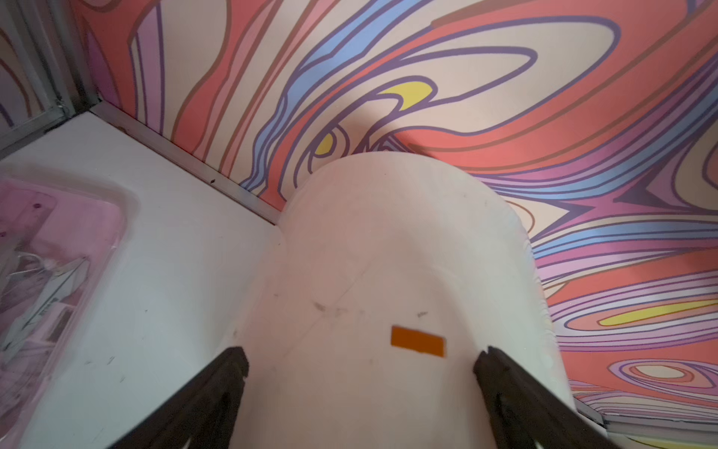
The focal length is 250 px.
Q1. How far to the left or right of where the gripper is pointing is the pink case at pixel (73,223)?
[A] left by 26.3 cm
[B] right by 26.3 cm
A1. [A] left by 26.3 cm

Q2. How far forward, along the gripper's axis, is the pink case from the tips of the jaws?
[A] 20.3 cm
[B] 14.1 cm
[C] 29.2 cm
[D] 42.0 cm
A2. [B] 14.1 cm

